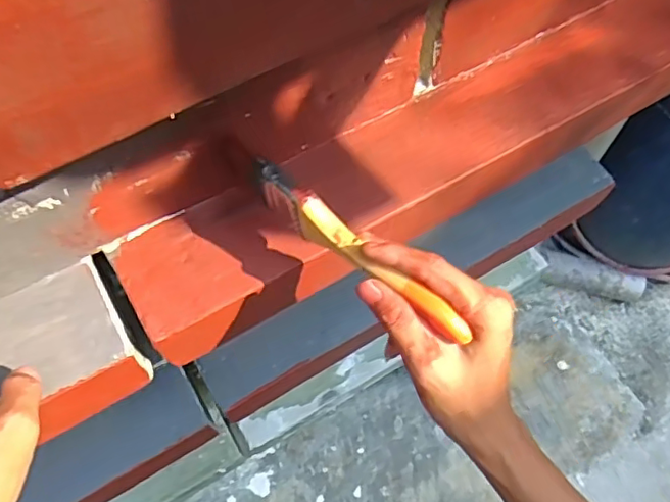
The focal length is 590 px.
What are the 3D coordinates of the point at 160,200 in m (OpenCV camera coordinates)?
(-0.126, -0.037, 0.436)

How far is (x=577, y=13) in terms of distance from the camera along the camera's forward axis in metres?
0.538

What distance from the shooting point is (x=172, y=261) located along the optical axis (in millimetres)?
445

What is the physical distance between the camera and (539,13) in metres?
0.513

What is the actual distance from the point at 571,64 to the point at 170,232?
37.8 cm

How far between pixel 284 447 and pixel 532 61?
3.690 ft

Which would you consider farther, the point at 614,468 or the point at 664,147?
the point at 614,468

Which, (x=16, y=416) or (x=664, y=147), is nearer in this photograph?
(x=16, y=416)

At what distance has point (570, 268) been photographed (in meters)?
1.555

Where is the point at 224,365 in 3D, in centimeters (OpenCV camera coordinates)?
(-12.8, 13.3, 69.1)

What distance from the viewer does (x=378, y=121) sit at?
0.496 metres

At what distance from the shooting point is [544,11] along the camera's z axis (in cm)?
51.5

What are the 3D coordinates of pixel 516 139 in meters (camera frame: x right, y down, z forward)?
(0.152, -0.093, 0.488)

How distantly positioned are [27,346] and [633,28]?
572 mm

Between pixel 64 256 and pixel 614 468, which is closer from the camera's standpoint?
pixel 64 256

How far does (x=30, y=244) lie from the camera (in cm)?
39.9

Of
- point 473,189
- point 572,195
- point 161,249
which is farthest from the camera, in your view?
point 572,195

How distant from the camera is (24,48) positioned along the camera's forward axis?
18.7 centimetres

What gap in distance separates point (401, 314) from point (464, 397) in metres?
0.061

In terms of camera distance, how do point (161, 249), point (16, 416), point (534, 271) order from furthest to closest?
point (534, 271) > point (161, 249) > point (16, 416)

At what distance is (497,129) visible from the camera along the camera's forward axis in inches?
19.39

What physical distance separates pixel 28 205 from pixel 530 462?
34.7cm

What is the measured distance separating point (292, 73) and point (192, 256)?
6.02 inches
